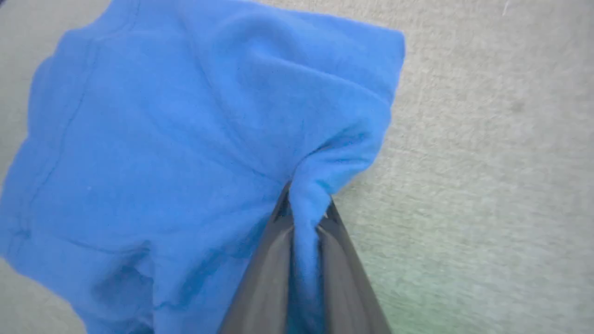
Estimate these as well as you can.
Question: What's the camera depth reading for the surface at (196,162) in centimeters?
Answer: 11.6 cm

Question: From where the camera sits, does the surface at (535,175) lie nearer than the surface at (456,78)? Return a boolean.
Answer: true

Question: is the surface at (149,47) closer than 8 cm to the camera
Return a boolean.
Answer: false

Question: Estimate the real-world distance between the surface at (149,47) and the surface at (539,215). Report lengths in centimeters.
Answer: 22.9 cm

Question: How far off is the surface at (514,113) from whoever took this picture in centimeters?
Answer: 10.8 cm

